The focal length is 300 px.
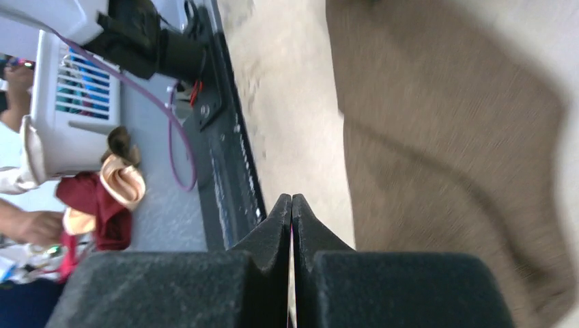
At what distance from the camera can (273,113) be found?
1.053ft

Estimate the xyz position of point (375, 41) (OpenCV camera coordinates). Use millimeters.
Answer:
(64, -102, 237)

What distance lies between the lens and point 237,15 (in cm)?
39.5

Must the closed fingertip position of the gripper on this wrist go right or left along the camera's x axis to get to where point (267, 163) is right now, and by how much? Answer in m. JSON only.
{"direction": "left", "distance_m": 0.028}

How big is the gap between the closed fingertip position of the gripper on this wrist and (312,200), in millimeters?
121

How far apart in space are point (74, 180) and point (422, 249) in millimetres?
722

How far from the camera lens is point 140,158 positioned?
1.939 ft

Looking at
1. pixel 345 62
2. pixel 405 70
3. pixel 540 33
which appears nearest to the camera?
pixel 540 33

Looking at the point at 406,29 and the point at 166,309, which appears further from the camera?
the point at 406,29

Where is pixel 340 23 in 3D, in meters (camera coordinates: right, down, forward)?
(0.040, -0.130, 0.264)

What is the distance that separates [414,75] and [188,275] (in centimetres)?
21.8

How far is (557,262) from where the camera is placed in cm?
14.8

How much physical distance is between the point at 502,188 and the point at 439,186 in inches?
1.38

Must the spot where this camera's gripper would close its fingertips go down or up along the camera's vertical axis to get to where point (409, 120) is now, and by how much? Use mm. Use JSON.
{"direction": "up", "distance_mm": 50}

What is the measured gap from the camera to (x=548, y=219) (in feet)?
0.498

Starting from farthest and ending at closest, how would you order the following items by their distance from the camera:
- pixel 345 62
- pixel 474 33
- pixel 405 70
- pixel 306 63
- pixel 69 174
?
pixel 69 174 > pixel 306 63 > pixel 345 62 > pixel 405 70 > pixel 474 33

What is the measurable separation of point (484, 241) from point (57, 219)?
2.694ft

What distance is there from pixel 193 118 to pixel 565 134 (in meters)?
0.415

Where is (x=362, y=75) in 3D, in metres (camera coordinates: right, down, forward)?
(0.055, -0.077, 0.243)

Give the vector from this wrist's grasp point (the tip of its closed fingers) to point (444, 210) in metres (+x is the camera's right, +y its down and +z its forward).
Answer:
(0.097, 0.011, 0.039)

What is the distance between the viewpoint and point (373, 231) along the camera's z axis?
0.223m

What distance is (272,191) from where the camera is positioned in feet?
1.013

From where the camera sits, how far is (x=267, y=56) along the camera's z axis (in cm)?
33.8

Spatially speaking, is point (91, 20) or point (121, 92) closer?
point (91, 20)

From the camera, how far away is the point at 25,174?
1.903 ft

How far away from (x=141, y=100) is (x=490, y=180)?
64.7cm

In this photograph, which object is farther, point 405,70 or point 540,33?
point 405,70
